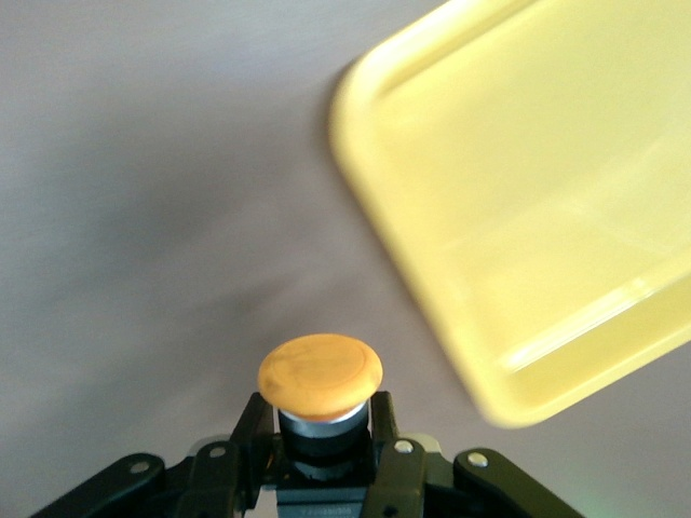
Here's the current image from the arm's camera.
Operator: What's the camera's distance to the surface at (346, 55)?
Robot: Its depth is about 0.195 metres.
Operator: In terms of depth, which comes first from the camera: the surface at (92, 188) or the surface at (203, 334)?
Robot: The surface at (92, 188), I think.
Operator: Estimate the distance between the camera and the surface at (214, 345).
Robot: Close to 0.248 metres.
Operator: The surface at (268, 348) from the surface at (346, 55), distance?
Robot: Just about 0.168 metres.
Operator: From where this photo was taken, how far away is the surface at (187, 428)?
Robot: Approximately 0.270 metres.
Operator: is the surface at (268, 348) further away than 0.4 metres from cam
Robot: no
